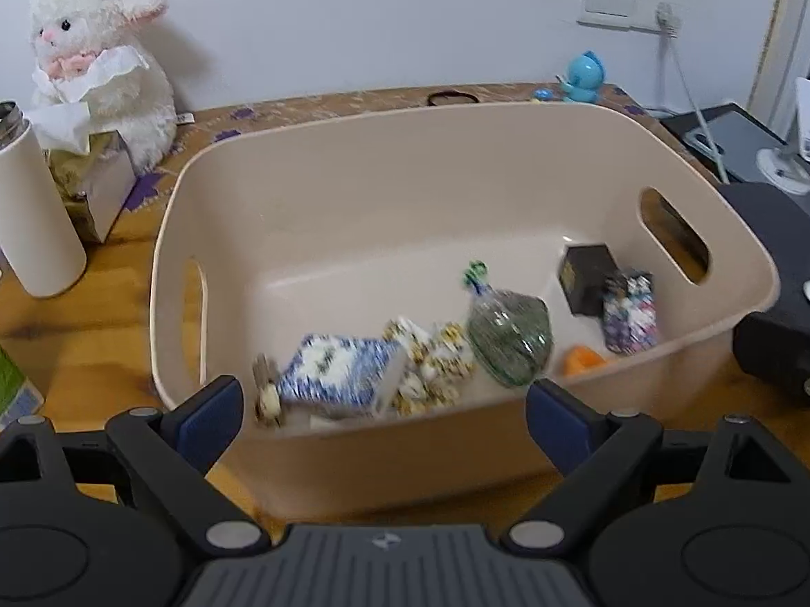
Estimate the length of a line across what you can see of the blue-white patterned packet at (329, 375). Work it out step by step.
True span ≈ 6.8 cm
Edges: (282, 372), (400, 381)
Apparent span = √((400 - 282)² + (381 - 372)²) = 118 px
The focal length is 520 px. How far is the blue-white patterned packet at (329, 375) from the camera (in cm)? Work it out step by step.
Distance from the camera = focal length · true span / apparent span = 520 · 6.8 / 118 = 30.0 cm
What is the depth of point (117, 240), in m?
0.409
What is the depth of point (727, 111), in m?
0.683
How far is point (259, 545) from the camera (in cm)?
5.9
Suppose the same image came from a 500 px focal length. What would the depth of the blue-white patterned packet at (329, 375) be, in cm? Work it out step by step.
Distance from the camera = focal length · true span / apparent span = 500 · 6.8 / 118 = 28.8 cm
